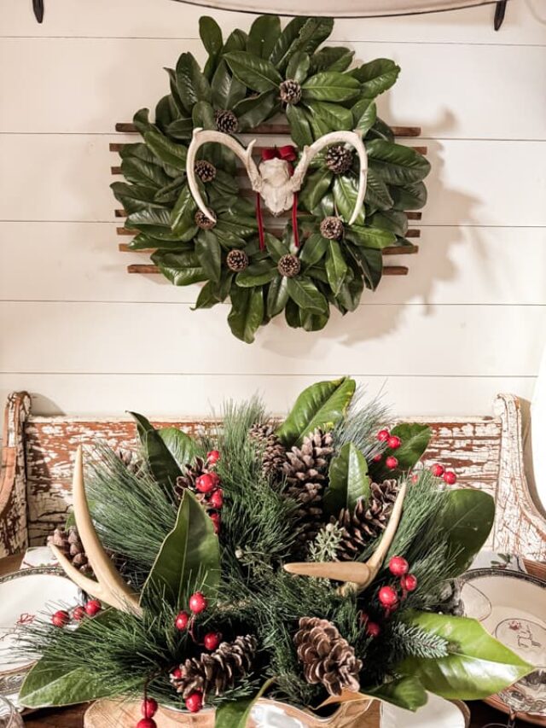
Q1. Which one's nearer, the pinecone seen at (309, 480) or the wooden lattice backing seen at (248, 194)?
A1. The pinecone

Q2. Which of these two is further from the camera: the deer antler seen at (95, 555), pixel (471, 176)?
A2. Pixel (471, 176)

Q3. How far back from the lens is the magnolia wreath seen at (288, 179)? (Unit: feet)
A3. Around 6.1 feet

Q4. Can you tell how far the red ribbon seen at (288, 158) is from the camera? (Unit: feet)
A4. Around 6.1 feet

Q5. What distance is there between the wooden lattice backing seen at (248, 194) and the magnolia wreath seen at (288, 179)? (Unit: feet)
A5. Around 0.3 feet

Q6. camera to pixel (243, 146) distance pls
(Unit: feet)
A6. Around 6.2 feet

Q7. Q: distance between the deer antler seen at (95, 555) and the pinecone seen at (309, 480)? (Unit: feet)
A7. Around 1.0 feet

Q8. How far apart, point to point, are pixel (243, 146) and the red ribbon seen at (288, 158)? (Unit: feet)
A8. Around 0.3 feet

